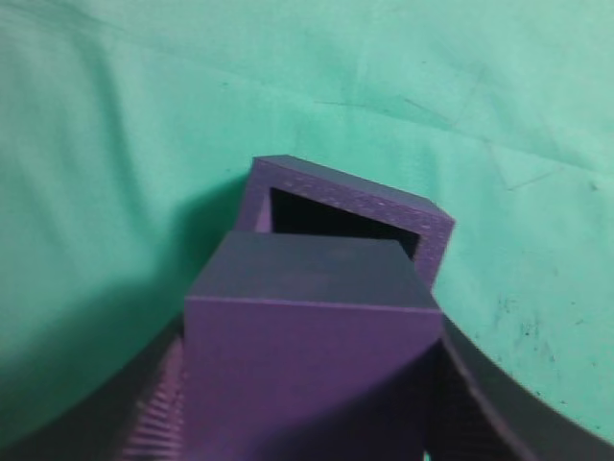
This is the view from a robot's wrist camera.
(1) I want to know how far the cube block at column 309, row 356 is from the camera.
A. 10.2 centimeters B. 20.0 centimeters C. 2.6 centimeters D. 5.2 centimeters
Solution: A
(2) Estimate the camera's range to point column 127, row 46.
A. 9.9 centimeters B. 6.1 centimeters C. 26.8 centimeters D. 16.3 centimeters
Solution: C
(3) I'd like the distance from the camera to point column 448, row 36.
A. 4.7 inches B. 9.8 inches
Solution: B
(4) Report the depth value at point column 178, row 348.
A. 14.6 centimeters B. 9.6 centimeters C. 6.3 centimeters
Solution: B
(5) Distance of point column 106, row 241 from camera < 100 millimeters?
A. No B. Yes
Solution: A
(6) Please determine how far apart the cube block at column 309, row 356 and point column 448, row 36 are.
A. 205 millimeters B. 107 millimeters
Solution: A
